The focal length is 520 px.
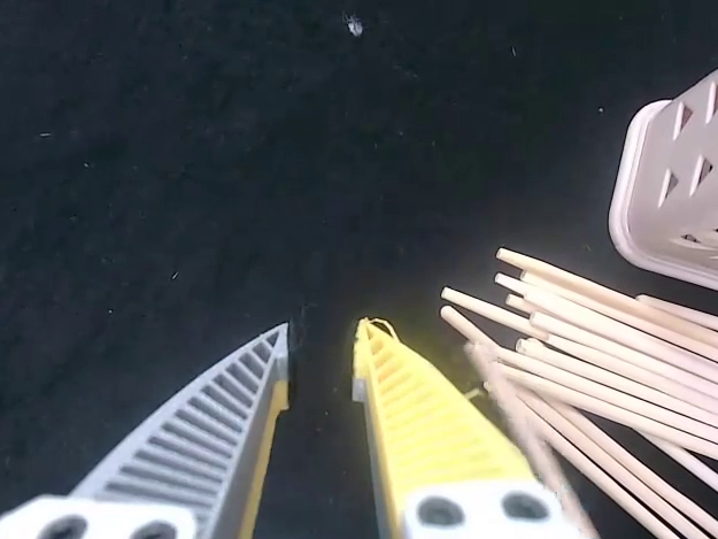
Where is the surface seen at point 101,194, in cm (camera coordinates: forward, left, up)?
(20.1, 10.0, 2.9)

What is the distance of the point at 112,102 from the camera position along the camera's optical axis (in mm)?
205

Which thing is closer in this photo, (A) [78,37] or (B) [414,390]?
(B) [414,390]

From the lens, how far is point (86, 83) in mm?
205

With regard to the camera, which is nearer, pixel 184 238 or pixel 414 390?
pixel 414 390

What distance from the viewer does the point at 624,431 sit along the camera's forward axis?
0.21 meters

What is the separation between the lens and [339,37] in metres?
0.21

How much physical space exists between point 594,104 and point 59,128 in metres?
0.22

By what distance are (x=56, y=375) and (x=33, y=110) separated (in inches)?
4.05

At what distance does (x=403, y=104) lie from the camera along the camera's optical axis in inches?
8.46

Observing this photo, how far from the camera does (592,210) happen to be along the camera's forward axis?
0.712 feet

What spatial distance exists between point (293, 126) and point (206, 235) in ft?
0.18

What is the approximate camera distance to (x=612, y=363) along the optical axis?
208mm

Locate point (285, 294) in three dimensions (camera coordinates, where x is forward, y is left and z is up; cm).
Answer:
(20.3, 2.9, -1.0)

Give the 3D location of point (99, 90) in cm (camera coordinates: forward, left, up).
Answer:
(20.5, 10.3, 7.1)

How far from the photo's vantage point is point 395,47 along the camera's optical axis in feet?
0.71

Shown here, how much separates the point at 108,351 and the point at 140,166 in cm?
7.2

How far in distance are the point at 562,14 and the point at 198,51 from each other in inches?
6.05

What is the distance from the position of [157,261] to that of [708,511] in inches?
9.31

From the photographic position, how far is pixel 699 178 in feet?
0.59
